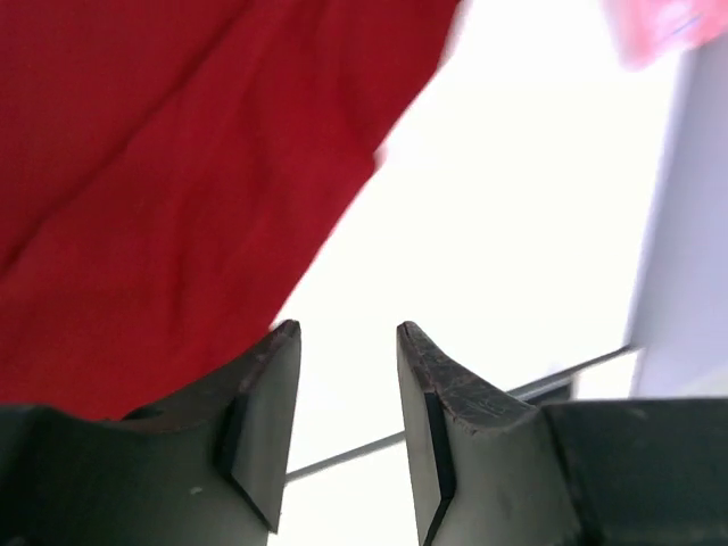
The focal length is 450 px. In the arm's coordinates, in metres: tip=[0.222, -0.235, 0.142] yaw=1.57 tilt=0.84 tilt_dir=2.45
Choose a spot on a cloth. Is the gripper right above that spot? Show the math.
Cloth: pixel (190, 141)
Spot straight below the gripper: (218, 254)
Offset right in the image ≈ -0.009 m
Offset up in the image ≈ 0.063 m
Image right, in the arm's axes = (cos(yaw), sin(yaw)) = (cos(1.57), sin(1.57)) = (0.001, 1.000)
Image up, in the arm's axes = (-sin(yaw), cos(yaw)) = (-1.000, 0.001)
Move = offset right · image right + offset up · image up = -0.009 · (0.001, 1.000) + 0.063 · (-1.000, 0.001) = (-0.063, -0.009) m
Goal = tip + move = (0.222, -0.235) + (-0.063, -0.009) = (0.159, -0.244) m
Distance to move = √((-0.063)² + (-0.009)²) = 0.064 m
Lined up (within 0.02 m)? 0.064 ≥ 0.02, so no
